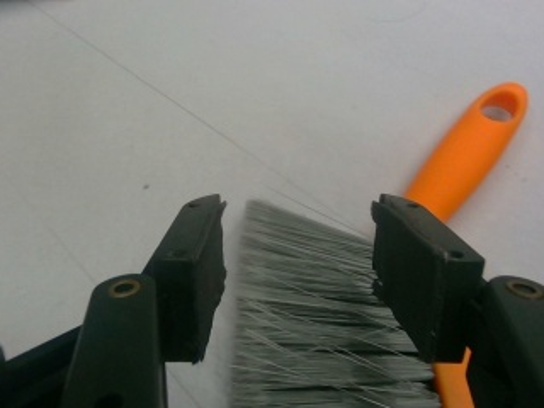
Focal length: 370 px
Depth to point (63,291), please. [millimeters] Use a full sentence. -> Relative to the camera, point (63,291) sits at a depth of 151 mm.
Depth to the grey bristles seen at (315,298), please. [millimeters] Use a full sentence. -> Relative to the camera, the grey bristles seen at (315,298) sit at a depth of 145 mm.
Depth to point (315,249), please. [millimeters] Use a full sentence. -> Relative to the camera, point (315,249) sits at a depth of 157 mm.
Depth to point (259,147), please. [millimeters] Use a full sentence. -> Relative to the camera, point (259,147) sits at a depth of 189 mm.
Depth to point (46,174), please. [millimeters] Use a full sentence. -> Relative to the camera, point (46,174) sits at a depth of 185 mm.
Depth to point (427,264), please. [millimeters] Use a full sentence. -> Relative to the camera, point (427,264) sits at a depth of 76 mm.
